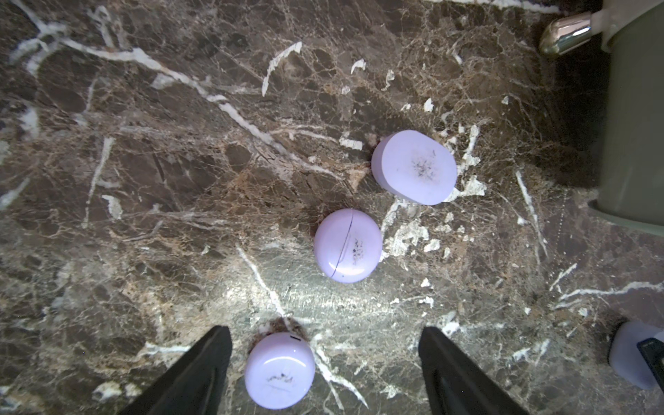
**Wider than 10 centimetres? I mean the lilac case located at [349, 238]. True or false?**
false

